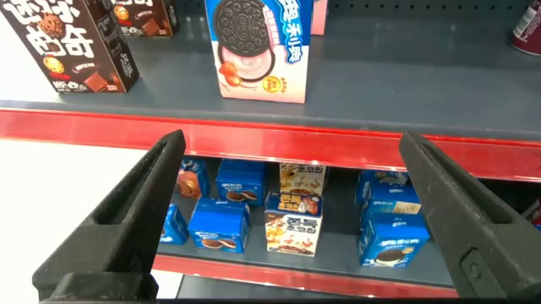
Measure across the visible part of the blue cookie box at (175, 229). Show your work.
True size ~ 7.4 cm
Edge pixels: (172, 243), (180, 212)
Size in the image = sqrt((180 - 172)**2 + (243 - 212)**2) = 32 px
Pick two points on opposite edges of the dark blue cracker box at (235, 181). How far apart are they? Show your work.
True size ~ 11.2 cm
Edge pixels: (216, 180), (263, 183)
Size in the image = sqrt((263 - 216)**2 + (183 - 180)**2) = 47 px
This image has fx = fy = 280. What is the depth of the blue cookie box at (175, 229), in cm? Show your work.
Depth = focal length * true size / size in the image = 280 * 7.4 / 32 = 64.8 cm
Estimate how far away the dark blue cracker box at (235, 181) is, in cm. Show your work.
Depth = focal length * true size / size in the image = 280 * 11.2 / 47 = 66.7 cm
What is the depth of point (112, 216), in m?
0.082
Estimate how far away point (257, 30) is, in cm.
25.9
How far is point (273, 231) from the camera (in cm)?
55.6
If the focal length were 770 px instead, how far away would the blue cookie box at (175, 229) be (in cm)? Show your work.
Depth = focal length * true size / size in the image = 770 * 7.4 / 32 = 178.1 cm
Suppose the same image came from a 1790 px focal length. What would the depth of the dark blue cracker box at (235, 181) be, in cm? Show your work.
Depth = focal length * true size / size in the image = 1790 * 11.2 / 47 = 426.6 cm
